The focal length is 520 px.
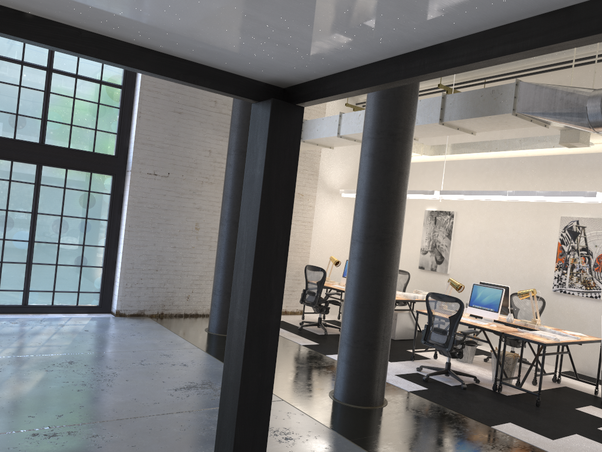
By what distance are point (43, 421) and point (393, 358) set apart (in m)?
4.72

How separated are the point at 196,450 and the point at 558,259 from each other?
6557 mm

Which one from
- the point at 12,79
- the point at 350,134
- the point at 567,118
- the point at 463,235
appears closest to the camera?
the point at 567,118

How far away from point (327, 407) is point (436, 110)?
3341 mm

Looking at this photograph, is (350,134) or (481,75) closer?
(350,134)

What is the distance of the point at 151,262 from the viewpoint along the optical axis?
844cm

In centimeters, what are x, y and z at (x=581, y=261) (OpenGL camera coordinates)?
(423, -41, -785)

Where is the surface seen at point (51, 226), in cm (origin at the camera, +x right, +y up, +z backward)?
(-375, 12, -784)

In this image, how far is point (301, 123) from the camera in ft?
6.99

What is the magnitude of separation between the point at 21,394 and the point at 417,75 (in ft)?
14.6

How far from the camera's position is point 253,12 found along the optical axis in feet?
4.79

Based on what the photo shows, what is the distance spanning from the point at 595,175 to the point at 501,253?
6.40ft

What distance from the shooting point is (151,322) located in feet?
26.3

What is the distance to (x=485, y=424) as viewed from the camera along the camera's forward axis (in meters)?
5.07

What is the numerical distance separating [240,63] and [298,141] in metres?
0.39

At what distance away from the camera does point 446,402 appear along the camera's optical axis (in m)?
5.61

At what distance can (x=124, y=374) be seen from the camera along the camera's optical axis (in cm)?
537

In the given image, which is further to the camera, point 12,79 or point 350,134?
point 12,79

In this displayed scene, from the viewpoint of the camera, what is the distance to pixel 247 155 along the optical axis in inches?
85.3

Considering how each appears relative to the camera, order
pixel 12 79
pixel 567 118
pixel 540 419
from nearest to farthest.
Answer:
pixel 567 118, pixel 540 419, pixel 12 79

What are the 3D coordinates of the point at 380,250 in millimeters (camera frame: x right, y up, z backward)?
(784, -162, -5168)

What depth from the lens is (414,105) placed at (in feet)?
17.2

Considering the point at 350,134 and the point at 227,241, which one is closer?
the point at 350,134
